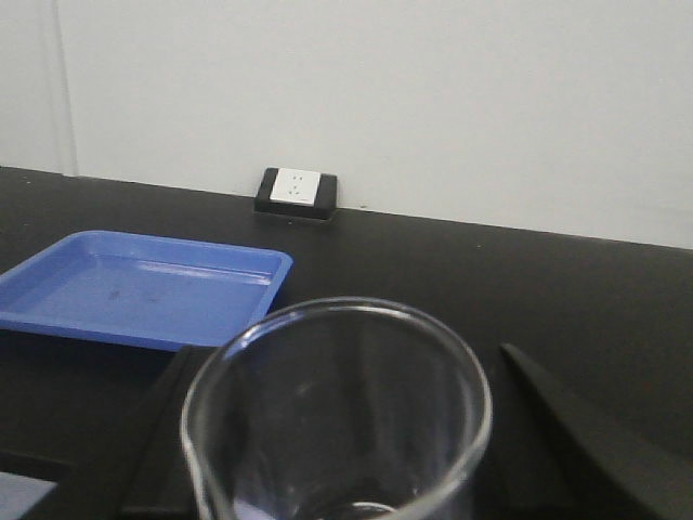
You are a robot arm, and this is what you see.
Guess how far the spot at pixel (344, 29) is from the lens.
99.3 cm
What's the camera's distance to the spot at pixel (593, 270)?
88.4 cm
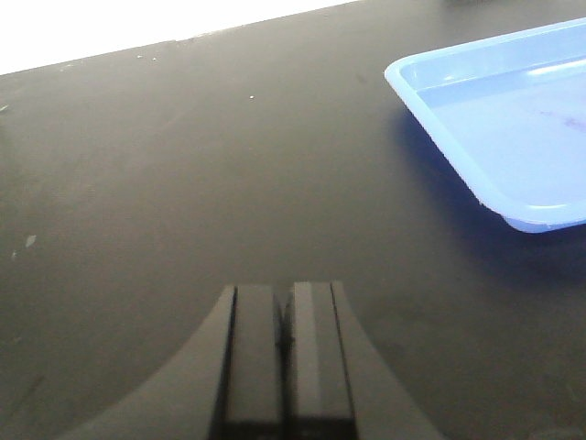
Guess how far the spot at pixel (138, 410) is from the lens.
6.7 cm
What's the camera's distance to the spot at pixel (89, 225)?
37.3 cm
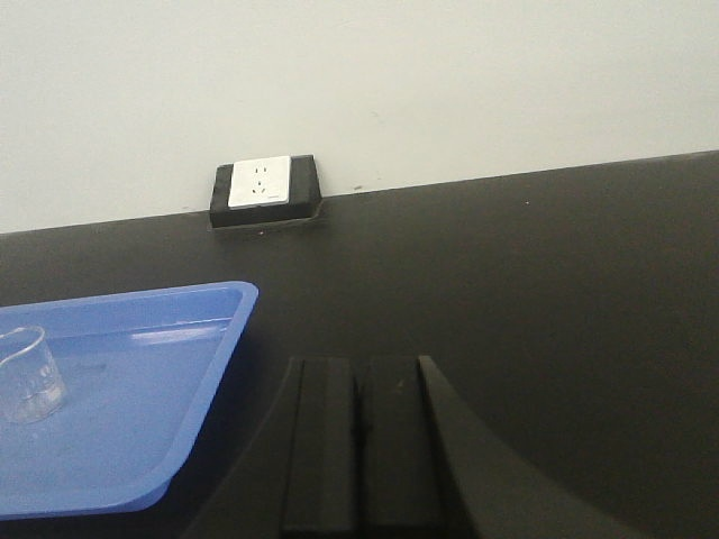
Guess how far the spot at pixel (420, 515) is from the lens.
7.7 cm
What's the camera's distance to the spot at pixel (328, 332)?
47.8 cm
